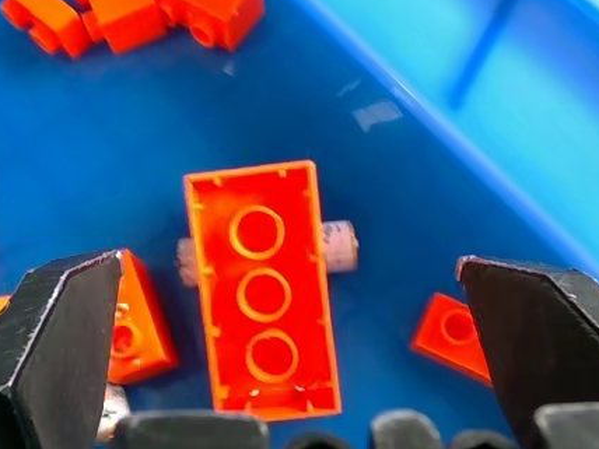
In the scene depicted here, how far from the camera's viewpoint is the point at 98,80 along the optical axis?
0.176 metres

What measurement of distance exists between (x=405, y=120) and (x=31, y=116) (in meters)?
0.116

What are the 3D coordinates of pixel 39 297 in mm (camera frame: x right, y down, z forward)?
(-35, 10, 70)

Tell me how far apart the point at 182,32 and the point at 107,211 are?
2.60 inches

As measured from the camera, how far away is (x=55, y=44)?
0.580 ft

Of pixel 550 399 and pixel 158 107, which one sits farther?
pixel 158 107

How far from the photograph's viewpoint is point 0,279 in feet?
0.500

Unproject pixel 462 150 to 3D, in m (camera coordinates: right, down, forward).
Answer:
(0.047, -0.021, 0.166)

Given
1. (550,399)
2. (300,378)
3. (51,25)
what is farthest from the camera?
(51,25)

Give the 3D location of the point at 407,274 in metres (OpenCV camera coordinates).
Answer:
(0.030, 0.014, 0.155)

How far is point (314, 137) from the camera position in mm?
168

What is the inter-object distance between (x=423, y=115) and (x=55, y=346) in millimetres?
132

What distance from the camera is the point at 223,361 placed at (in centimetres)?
13.3

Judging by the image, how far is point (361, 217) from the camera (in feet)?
0.525

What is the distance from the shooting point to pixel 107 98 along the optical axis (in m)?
0.173

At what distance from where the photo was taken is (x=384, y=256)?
0.514 feet

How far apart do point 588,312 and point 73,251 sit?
133 millimetres

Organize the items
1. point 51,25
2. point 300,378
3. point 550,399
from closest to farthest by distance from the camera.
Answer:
point 550,399
point 300,378
point 51,25

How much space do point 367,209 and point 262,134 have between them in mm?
39

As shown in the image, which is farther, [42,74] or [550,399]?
[42,74]

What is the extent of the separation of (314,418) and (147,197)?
0.260 ft

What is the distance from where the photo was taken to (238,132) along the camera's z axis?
169 millimetres

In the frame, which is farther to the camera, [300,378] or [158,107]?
[158,107]
